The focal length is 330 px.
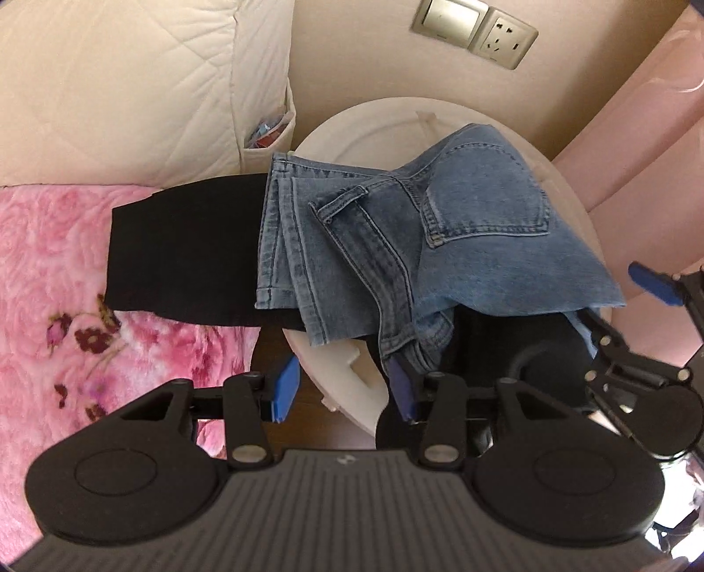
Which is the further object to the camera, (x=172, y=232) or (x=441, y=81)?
(x=441, y=81)

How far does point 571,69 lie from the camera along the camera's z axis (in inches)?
12.71

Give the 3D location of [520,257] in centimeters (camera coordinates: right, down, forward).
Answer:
(10.2, -1.8, 18.0)

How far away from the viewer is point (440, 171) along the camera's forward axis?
24.0cm

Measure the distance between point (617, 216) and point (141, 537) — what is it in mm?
551

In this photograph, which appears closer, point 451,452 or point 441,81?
point 451,452

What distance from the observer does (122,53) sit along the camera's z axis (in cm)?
17.9

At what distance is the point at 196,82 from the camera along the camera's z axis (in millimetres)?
236

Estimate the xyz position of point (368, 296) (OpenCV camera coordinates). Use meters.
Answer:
(0.015, 0.006, 0.251)

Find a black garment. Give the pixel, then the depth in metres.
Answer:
[185,260], 0.267 metres

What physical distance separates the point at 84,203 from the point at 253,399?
34.9 cm

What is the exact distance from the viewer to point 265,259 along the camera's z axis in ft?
0.85

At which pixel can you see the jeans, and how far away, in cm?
[462,247], 18.7 cm

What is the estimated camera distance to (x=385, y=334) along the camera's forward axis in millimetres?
224

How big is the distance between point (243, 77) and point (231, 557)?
1.182 ft

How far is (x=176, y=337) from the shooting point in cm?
27.2

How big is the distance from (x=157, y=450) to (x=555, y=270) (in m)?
0.21

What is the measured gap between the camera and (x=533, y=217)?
0.20 m

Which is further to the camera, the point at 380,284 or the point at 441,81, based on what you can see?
the point at 441,81
